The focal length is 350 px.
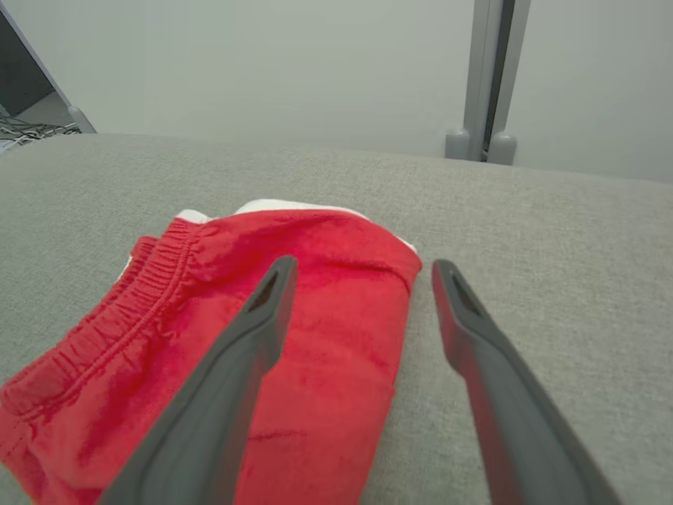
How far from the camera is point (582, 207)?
223mm

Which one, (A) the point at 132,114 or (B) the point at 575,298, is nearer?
(B) the point at 575,298

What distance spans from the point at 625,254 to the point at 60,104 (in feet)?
7.159

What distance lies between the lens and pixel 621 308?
16.1 cm

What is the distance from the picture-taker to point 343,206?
25.3cm

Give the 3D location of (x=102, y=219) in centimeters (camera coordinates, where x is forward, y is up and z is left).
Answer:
(29.3, 2.8, 19.1)

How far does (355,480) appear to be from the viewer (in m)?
0.114

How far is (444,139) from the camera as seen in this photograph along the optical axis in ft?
1.816

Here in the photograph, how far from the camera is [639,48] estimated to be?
0.361 metres

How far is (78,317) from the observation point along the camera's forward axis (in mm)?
218

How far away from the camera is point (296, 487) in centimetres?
10.8

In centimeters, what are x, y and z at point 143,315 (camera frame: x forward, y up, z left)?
(15.5, -2.7, 8.3)

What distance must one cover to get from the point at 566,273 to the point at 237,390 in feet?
0.618

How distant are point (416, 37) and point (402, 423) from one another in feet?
1.627

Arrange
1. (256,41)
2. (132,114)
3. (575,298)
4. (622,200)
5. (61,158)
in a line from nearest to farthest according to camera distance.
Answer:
(575,298) < (622,200) < (61,158) < (256,41) < (132,114)

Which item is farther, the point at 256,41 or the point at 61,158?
the point at 256,41

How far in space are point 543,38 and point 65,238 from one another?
1.813 ft

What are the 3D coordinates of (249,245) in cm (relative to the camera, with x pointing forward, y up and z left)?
(16.6, 0.3, 4.1)

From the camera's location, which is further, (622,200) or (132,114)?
(132,114)

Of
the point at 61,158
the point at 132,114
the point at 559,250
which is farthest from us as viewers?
the point at 132,114

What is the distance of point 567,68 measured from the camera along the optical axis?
410 millimetres

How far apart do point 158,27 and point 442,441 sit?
773mm

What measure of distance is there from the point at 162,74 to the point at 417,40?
20.54 inches
